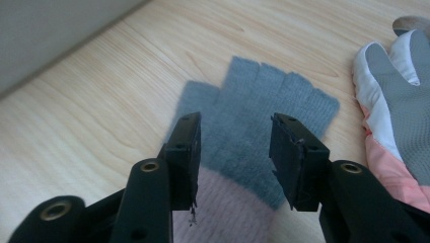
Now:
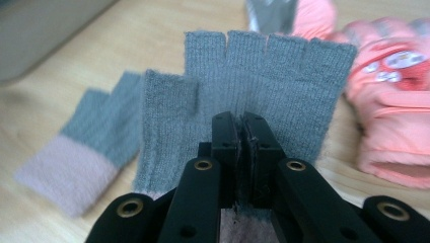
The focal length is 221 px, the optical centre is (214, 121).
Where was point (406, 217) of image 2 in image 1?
on the gripper
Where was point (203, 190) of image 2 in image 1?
on the gripper
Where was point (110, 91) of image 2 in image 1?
[94, 199]
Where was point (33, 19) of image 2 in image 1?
out of view
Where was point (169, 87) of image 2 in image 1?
moved
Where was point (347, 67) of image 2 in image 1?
moved
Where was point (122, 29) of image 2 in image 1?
[140, 62]
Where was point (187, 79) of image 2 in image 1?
moved
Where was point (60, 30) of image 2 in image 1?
[38, 51]
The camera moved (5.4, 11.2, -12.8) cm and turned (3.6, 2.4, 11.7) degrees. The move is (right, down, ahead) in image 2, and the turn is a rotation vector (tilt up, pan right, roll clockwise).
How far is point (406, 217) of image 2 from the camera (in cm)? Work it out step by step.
Same point in image 1: it moves with the camera, so can't triangulate
Depth by eye ≈ 5.1 cm
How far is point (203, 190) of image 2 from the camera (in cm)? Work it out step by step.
Same point in image 1: it moves with the camera, so can't triangulate
Depth by eye ≈ 5.7 cm
